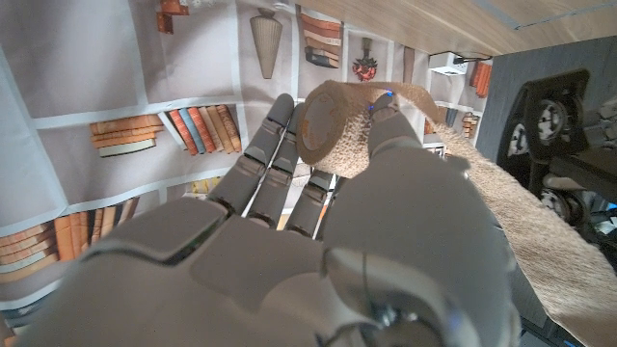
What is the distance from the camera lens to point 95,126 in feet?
1.356

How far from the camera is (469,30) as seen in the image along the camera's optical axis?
582 mm

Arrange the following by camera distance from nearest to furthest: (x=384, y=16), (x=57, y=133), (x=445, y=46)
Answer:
1. (x=57, y=133)
2. (x=384, y=16)
3. (x=445, y=46)

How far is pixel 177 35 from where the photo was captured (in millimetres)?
433

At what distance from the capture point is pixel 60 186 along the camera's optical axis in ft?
1.343

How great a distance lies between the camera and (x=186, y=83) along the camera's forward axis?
18.20 inches

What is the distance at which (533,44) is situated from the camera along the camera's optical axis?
63.9 centimetres

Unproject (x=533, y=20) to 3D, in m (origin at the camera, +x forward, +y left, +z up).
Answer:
(0.514, -0.530, 0.354)

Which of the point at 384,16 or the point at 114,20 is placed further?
the point at 384,16

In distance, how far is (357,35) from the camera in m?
0.634

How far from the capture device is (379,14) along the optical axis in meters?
0.545

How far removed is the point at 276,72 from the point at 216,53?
5.56 inches

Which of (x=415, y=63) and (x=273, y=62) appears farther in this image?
(x=415, y=63)

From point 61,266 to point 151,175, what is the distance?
0.238 metres

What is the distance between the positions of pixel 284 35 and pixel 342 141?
0.527 m

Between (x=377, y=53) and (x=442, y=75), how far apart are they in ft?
1.174

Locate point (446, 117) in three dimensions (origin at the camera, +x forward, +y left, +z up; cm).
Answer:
(95.1, -59.7, 26.1)

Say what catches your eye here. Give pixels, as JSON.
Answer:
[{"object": "roll", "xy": [332, 135]}]
